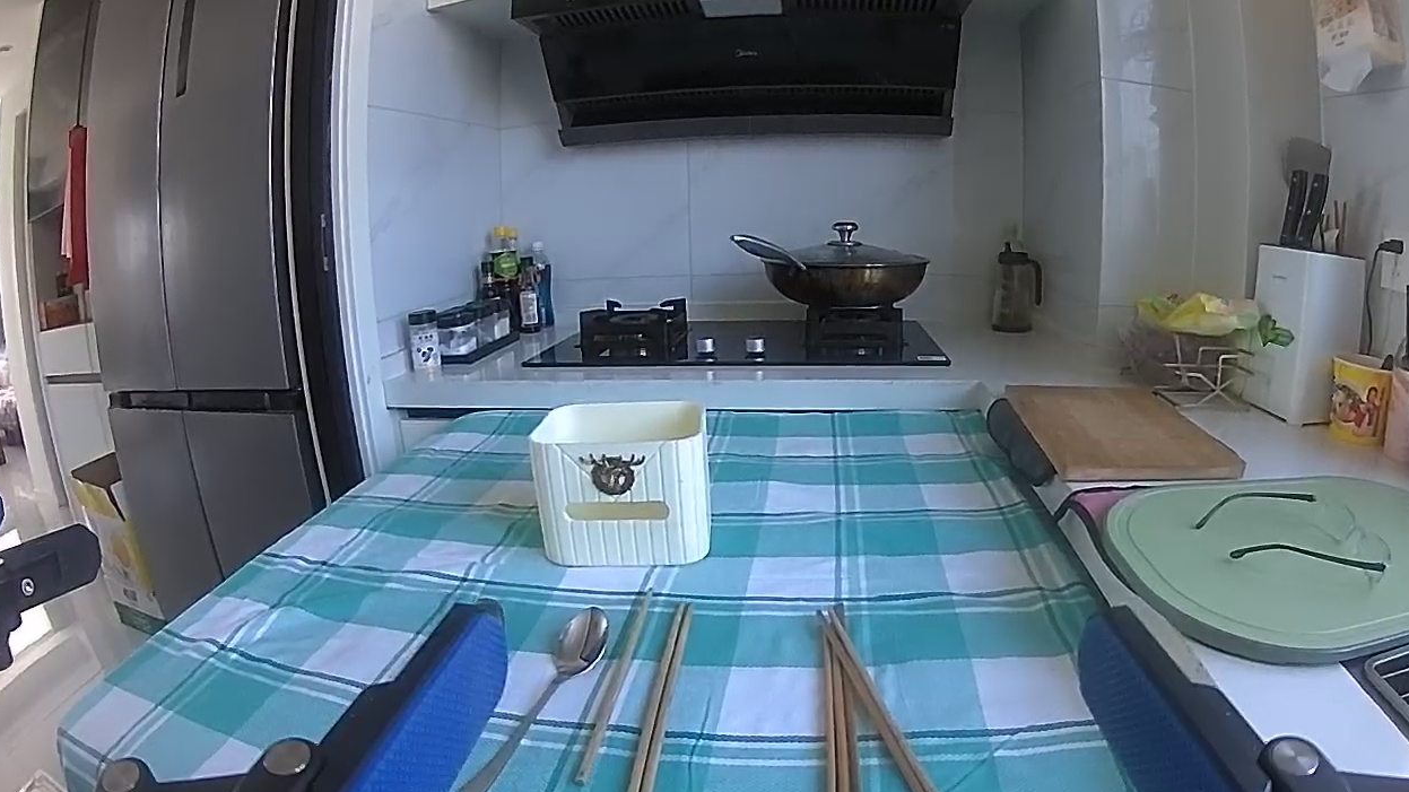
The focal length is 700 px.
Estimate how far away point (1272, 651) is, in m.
0.336
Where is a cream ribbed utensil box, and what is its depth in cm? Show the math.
Location: (616, 475)
Opposite edges: (536, 489), (707, 479)
Apparent span = √((707 - 536)² + (489 - 479)²) = 171 px
Actual span ≈ 15.8 cm
Distance = focal length × actual span / apparent span = 700 × 15.8 / 171 = 64.7 cm
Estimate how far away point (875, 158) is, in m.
1.499
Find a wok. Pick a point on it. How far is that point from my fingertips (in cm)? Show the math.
Where the fingertips would meet: pixel (795, 593), depth ≈ 12.9 cm
Wok: pixel (829, 276), depth ≈ 118.5 cm
Ahead = object depth - fingertip depth = 118.5 - 12.9 = 105.6 cm
Right of the fingertips ≈ 6.8 cm
Down from the fingertips ≈ -25.3 cm
Straight-line distance = √(ahead² + right² + down²) = √(105.6² + 6.8² + (-25.3)²) = 108.8 cm
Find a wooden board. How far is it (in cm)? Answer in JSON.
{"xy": [1124, 433], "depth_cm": 71.9}
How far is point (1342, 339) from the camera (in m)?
0.746
